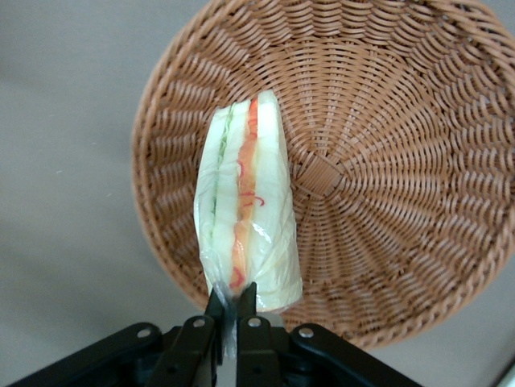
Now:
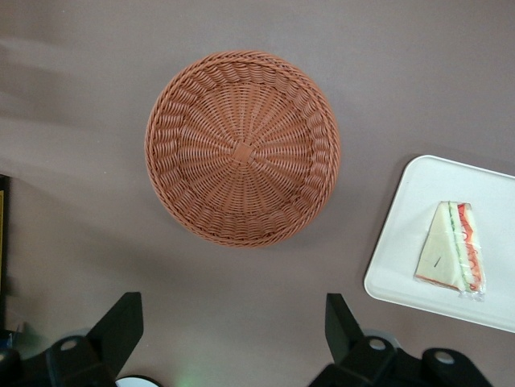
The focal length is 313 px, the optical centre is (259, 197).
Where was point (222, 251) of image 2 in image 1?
hidden
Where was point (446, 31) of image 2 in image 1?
out of view
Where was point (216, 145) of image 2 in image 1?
hidden
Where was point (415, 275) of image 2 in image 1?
out of view
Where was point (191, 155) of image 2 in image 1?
hidden
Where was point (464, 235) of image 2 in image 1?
out of view
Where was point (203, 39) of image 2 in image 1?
out of view
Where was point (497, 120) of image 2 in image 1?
out of view
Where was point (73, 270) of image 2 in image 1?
out of view
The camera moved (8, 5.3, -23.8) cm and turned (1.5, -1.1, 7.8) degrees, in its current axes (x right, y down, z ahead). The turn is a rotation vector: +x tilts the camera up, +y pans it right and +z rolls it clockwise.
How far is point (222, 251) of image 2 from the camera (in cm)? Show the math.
Same point in image 1: hidden, so can't triangulate
Estimated depth ≈ 56.5 cm
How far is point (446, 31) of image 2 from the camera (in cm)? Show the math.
Same point in image 1: out of view, so can't triangulate
Estimated depth ≈ 45.6 cm
